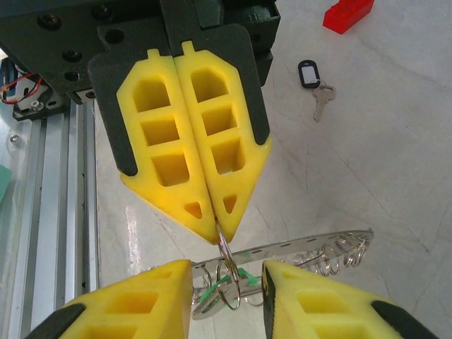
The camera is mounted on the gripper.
If the camera pans steadily, which direction, left or right, keeps the black-headed key near (x=315, y=83) in view the longest? Right.
Scanning this photo from top to bottom, which of the black-headed key near (x=315, y=83) or the red block near (x=347, y=14) do you reach last? The black-headed key.
Which half of the picture (right or left) would you mask so that the red block near (x=347, y=14) disappears? Right.
